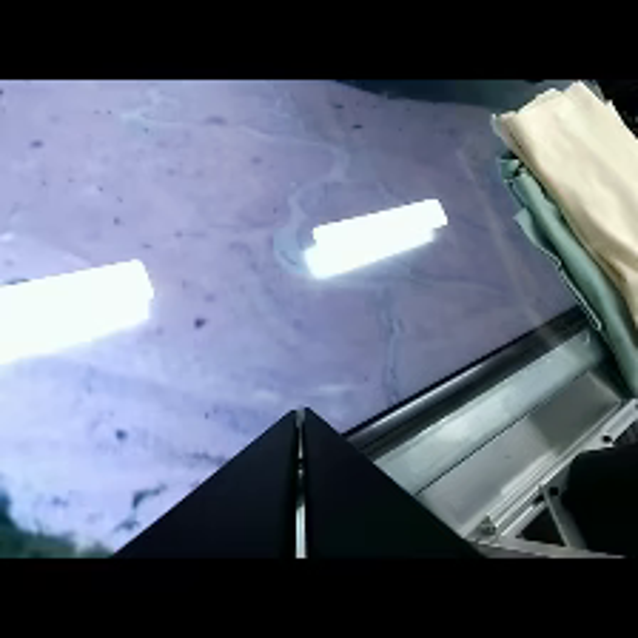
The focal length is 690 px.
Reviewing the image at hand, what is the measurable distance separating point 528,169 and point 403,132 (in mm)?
184

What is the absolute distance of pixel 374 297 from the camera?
0.59 metres

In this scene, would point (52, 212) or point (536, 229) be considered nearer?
point (52, 212)

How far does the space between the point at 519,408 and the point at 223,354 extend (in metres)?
0.33

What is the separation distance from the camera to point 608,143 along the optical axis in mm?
826

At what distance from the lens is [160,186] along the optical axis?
0.48 metres

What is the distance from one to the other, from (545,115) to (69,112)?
0.58 metres

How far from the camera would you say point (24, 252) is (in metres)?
0.41

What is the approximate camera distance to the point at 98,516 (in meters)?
0.39

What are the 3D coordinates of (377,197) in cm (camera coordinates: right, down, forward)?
(7.3, -12.1, 62.7)

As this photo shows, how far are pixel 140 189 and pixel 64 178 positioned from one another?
0.05 meters

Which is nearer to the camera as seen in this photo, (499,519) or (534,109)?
(499,519)

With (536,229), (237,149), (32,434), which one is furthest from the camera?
(536,229)

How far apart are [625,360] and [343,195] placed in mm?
429

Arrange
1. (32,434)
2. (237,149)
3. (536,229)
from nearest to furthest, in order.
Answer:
(32,434), (237,149), (536,229)

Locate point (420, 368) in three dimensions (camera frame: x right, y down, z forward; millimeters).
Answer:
(109, 34, 609)

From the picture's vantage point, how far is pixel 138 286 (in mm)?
447

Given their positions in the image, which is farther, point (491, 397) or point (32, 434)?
point (491, 397)

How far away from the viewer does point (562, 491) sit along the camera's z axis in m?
0.63

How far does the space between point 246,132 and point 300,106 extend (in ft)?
0.25

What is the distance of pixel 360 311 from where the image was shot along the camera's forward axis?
576 millimetres

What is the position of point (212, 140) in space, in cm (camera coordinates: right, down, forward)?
(-6.5, -14.5, 52.2)

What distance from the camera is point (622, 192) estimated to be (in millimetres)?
791
